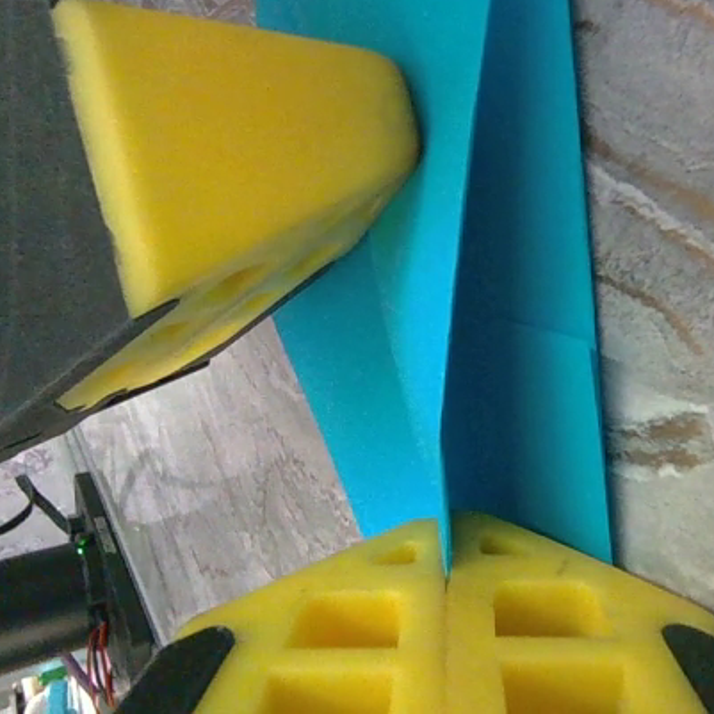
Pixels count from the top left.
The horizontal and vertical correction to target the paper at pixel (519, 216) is 1 centimetre right and 4 centimetres up.
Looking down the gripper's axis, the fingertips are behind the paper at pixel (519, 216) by 1 centimetre.
